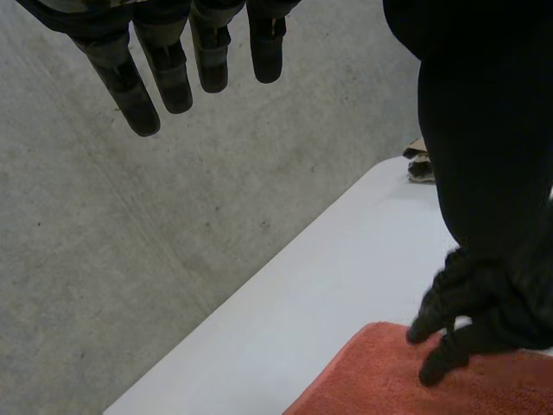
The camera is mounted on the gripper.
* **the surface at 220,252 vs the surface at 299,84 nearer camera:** the surface at 220,252
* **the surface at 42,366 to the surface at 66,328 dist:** 6.1 centimeters
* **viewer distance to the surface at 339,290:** 52.0 centimeters
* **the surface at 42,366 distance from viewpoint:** 52.8 centimeters
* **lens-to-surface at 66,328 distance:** 55.0 centimeters
